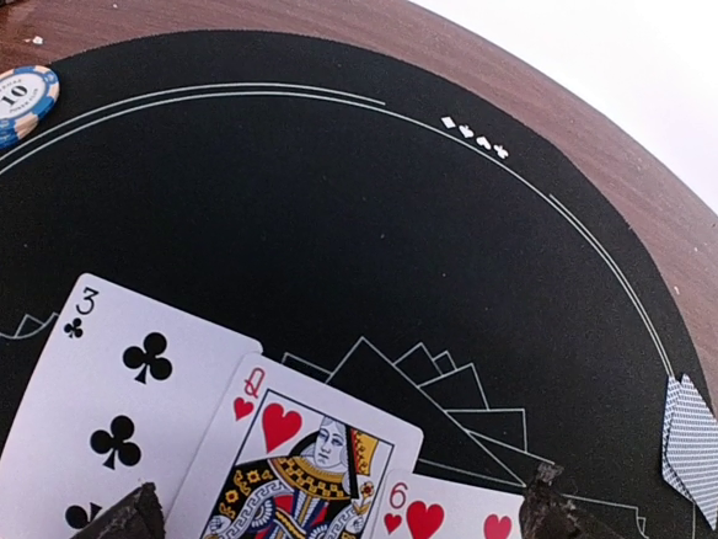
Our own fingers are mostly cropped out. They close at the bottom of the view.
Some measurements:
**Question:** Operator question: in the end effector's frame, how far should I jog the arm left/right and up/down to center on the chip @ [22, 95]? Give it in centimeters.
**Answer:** 12.7 cm left and 11.0 cm up

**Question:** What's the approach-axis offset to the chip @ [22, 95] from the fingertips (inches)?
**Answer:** 3.2 in

